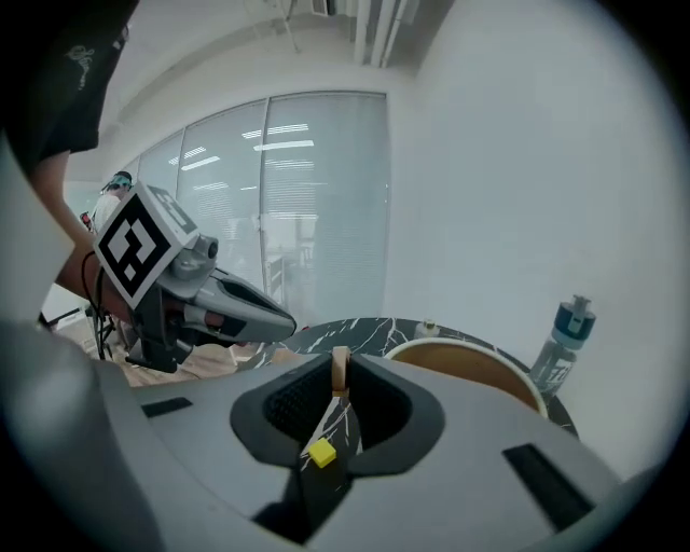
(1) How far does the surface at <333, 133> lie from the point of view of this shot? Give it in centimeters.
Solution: 115.0 centimeters
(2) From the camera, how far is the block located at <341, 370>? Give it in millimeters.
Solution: 99 millimeters
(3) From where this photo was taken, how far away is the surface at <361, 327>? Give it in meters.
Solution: 0.560 meters
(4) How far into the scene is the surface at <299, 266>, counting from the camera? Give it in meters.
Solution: 1.443 meters
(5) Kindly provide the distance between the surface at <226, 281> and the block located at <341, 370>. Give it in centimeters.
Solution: 14.4 centimeters
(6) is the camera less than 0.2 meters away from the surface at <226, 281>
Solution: yep
